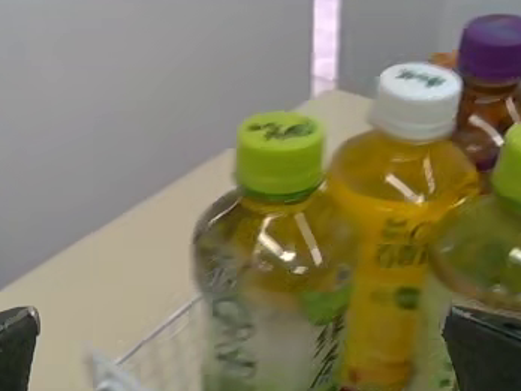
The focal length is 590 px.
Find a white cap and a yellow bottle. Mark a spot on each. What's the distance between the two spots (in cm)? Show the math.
White cap: at (416, 99), depth ≈ 20.8 cm
Yellow bottle: at (400, 174), depth ≈ 22.6 cm
Difference across the image ≈ 2.4 cm
Depth difference = 22.6 − 20.8 = 1.8 cm
Distance = √(difference across the image² + depth difference²) = √(2.4² + 1.8²) = 3.0 cm
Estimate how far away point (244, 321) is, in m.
0.218
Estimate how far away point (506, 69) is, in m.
0.241
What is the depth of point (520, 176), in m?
0.170
